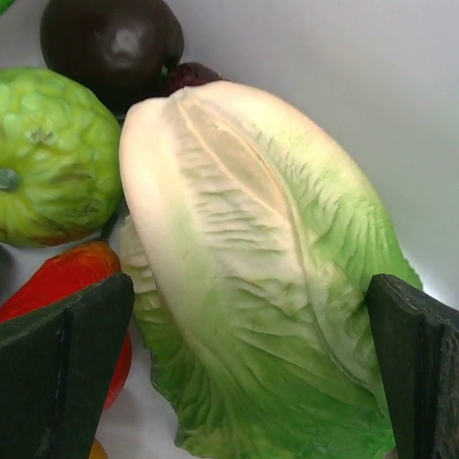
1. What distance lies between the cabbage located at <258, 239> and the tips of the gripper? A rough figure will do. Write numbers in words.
Nineteen millimetres.
